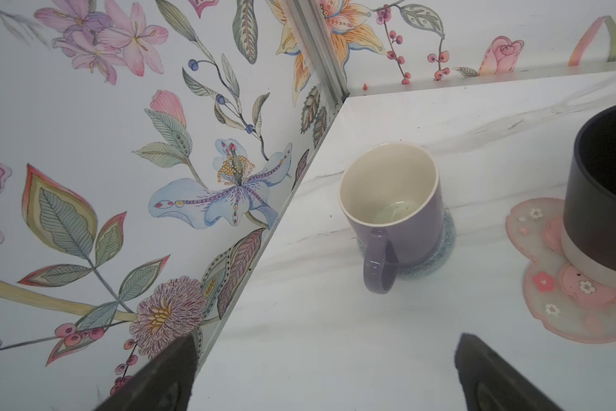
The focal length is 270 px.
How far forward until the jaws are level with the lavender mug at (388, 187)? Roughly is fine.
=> About 20 centimetres along the axis.
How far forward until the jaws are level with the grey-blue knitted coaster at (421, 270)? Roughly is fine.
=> About 15 centimetres along the axis.
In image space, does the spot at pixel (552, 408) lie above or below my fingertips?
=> The spot at pixel (552, 408) appears below the fingertips in the image.
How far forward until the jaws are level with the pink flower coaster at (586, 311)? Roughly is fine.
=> About 8 centimetres along the axis.
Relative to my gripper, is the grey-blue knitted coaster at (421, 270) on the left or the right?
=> For the grey-blue knitted coaster at (421, 270), it's right.
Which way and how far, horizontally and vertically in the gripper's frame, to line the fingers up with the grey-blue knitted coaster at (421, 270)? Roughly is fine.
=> You'd move 9 centimetres to the right and 9 centimetres down.
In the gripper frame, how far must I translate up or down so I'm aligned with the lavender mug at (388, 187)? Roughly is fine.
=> The TCP, moving up or down in gripper coordinates to center on the lavender mug at (388, 187), needs to go 3 centimetres down.
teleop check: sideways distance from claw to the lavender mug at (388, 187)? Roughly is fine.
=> 7 centimetres to the right or so.
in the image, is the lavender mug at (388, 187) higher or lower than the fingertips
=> The lavender mug at (388, 187) is higher in the image.
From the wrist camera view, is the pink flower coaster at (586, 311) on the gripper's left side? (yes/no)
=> no
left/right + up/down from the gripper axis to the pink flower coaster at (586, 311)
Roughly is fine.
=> The in-plane displacement from the gripper axis to the pink flower coaster at (586, 311) amounts to 19 centimetres to the right and 7 centimetres down.
